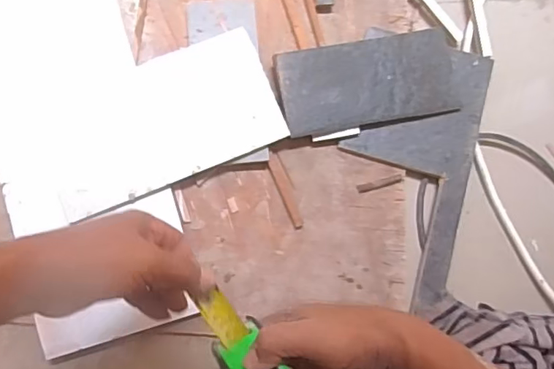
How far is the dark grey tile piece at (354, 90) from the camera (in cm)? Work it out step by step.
Endpoints: (278, 98), (452, 69)
Physical size ≈ 19.5 cm
Apparent size = √((452 - 278)² + (98 - 69)²) = 176 px
Focal length ≈ 520 px
Depth = focal length × physical size / apparent size = 520 × 19.5 / 176 = 57.6 cm
